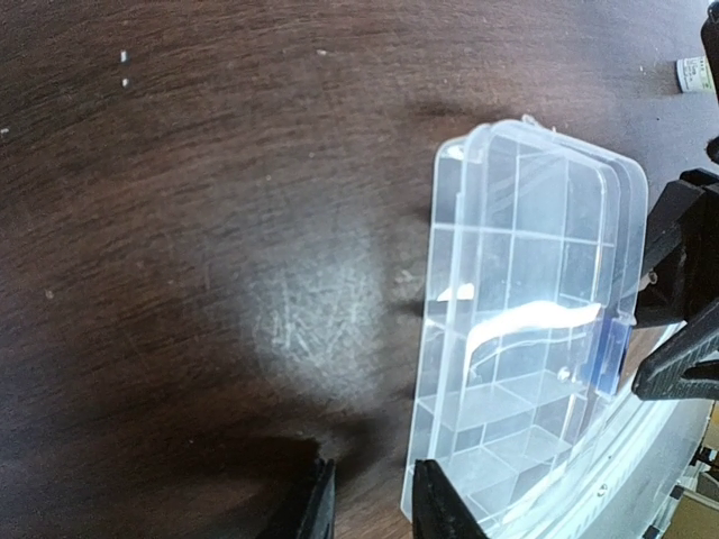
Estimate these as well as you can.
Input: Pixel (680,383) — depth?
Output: 8.9 centimetres.
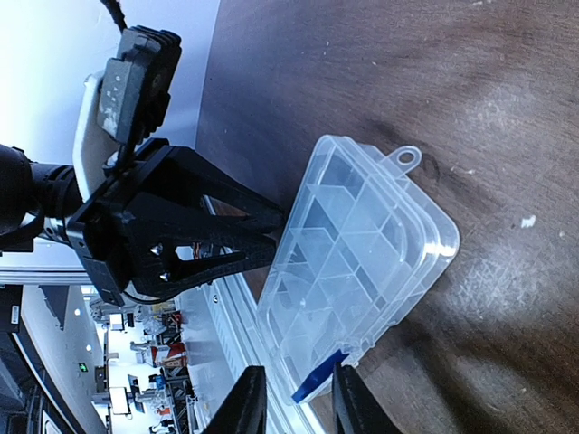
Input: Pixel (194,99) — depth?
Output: 51.9 centimetres.
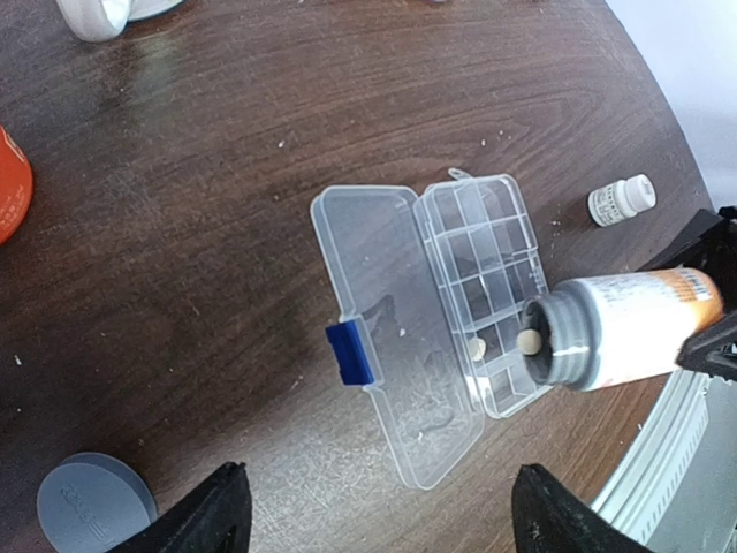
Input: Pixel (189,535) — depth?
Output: 6.1 centimetres.
